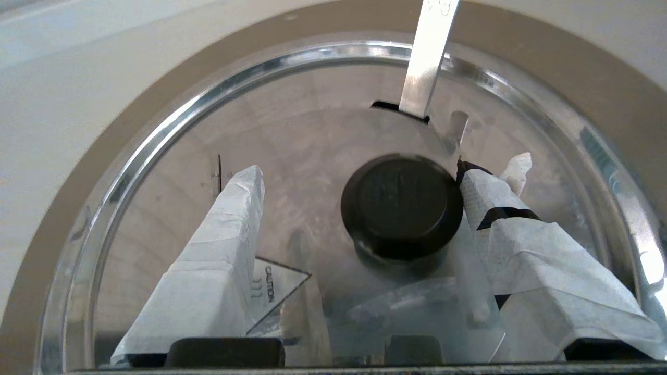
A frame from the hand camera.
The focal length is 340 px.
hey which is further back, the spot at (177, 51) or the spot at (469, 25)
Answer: the spot at (177, 51)
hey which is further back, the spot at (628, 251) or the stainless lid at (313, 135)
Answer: the stainless lid at (313, 135)
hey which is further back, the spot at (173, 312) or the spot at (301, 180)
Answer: the spot at (301, 180)
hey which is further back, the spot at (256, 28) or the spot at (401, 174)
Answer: the spot at (256, 28)
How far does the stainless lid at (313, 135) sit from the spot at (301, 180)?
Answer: 27 millimetres
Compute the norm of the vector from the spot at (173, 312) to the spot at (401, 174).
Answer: 89 millimetres
